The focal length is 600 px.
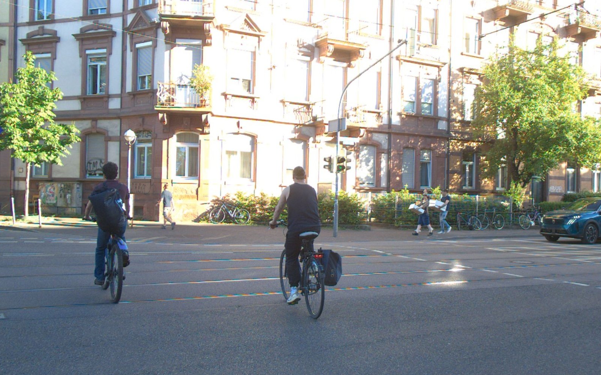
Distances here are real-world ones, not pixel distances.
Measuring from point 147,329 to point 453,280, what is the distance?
20.9 ft

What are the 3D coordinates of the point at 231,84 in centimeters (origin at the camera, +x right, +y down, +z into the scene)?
(-305, -435, 2692)

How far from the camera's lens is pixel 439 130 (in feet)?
106

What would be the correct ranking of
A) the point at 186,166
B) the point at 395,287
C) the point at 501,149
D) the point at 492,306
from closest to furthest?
the point at 492,306 → the point at 395,287 → the point at 186,166 → the point at 501,149

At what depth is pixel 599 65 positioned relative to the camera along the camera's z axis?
129ft

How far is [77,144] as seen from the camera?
1152 inches

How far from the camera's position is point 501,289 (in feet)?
31.5

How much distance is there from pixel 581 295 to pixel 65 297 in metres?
7.76

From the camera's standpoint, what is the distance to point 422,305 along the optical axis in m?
8.11

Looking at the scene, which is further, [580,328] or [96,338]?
[580,328]

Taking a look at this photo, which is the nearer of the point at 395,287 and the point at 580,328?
the point at 580,328

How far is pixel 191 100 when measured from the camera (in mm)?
26577

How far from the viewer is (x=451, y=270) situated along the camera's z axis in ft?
40.9

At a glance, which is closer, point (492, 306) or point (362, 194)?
point (492, 306)

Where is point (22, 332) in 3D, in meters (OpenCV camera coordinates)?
(-2.70, 1.35, 5.97)

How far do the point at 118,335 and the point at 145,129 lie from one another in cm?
2208

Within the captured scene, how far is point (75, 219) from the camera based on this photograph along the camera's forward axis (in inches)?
1028

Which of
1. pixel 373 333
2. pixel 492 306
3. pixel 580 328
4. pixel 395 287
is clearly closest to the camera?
pixel 373 333

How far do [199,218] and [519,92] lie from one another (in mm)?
15883

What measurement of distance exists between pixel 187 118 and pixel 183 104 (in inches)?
24.1

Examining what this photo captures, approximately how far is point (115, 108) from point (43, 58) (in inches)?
204

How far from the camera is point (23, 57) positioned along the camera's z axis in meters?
30.8

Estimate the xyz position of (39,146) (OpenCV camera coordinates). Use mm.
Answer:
(-10453, -1568, 24670)
